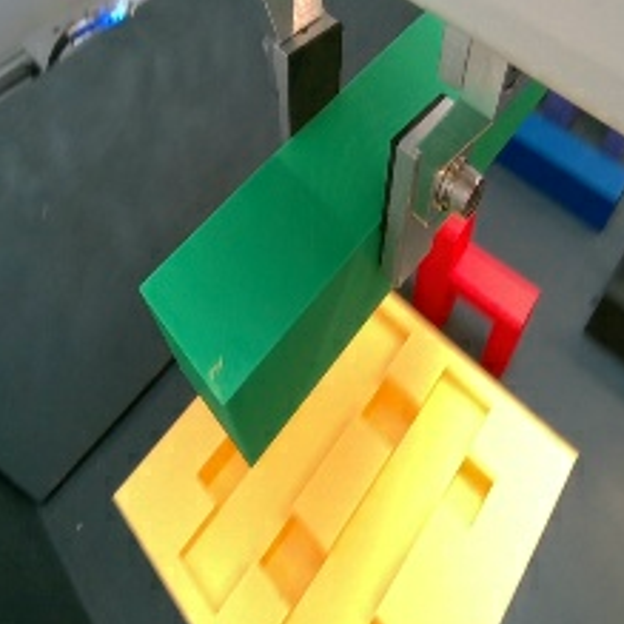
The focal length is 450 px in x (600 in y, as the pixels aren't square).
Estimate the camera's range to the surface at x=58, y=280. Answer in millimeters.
370 mm.
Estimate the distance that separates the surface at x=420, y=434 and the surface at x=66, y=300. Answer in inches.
11.7 in.
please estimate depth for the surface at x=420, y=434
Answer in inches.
12.9 in.
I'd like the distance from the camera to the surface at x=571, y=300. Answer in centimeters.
41.4 cm.
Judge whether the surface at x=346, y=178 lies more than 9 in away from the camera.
Nope.
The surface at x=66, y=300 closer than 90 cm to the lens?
Yep.
